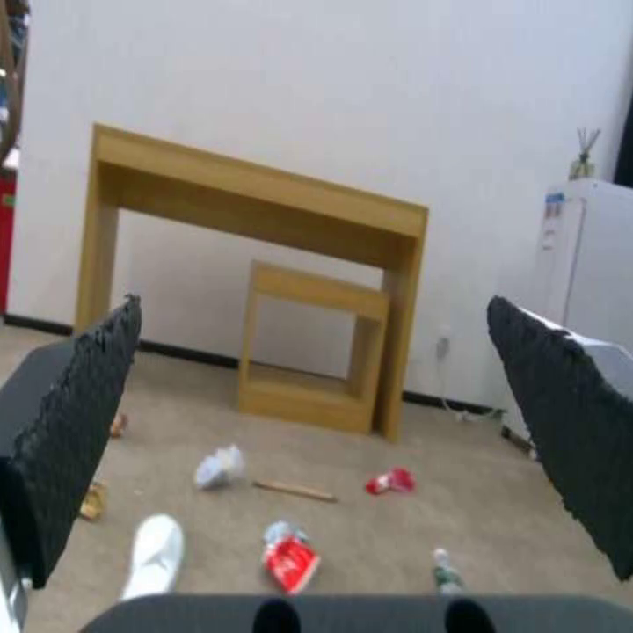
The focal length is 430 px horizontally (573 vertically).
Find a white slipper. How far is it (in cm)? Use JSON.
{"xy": [159, 539], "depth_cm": 87.0}
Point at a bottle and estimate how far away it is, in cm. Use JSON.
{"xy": [453, 578], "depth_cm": 93.4}
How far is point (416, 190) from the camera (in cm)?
232.8
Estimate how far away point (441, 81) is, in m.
2.29
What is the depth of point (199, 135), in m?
2.17
